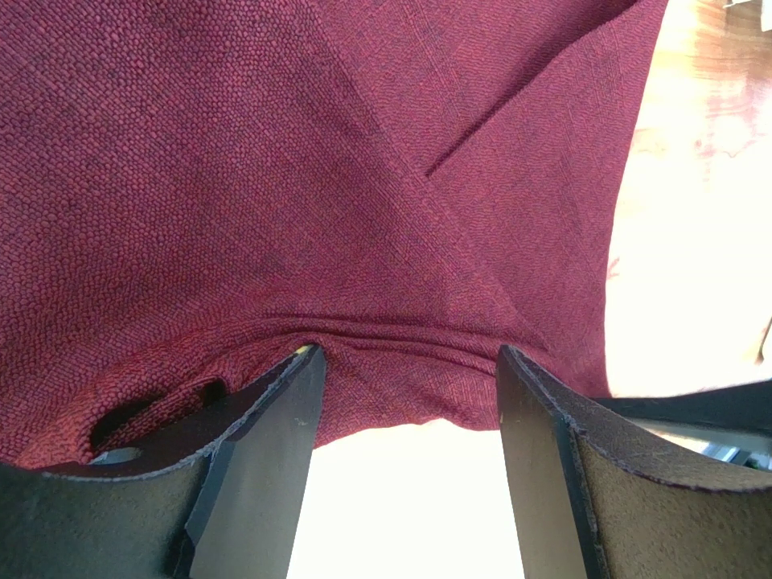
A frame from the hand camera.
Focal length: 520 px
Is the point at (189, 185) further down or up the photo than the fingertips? Up.
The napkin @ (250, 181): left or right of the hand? Left.
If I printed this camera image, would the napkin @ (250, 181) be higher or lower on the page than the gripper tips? Higher.
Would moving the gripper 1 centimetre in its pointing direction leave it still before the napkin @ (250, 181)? Yes.
